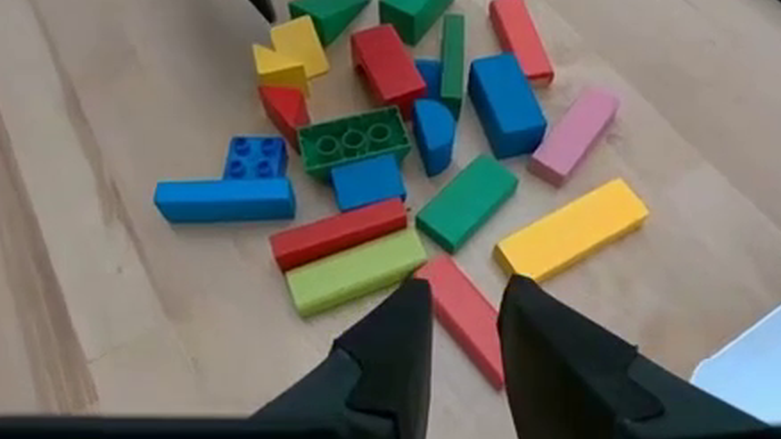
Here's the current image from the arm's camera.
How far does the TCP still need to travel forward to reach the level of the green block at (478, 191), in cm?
About 22.6 cm.

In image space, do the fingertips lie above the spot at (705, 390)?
Yes.

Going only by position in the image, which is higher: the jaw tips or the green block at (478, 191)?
The green block at (478, 191) is higher in the image.

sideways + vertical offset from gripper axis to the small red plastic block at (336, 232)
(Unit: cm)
Go 5.5 cm to the left and 7.4 cm down.

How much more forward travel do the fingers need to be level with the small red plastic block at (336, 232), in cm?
Around 19.2 cm to go.

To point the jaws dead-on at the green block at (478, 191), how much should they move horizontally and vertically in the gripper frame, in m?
The sideways and vertical offset from the gripper's axis to the green block at (478, 191) is 0.025 m to the right and 0.062 m down.

